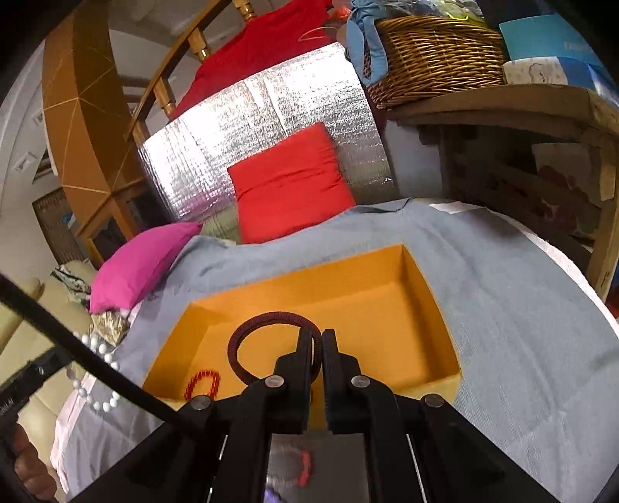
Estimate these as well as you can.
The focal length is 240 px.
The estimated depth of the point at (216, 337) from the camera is 37.6 cm.
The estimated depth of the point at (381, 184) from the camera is 88.5 cm.
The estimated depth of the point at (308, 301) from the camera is 35.7 cm.
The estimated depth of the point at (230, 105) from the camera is 71.4 cm.
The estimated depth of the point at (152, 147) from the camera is 78.2 cm.
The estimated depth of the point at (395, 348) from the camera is 24.0 cm.
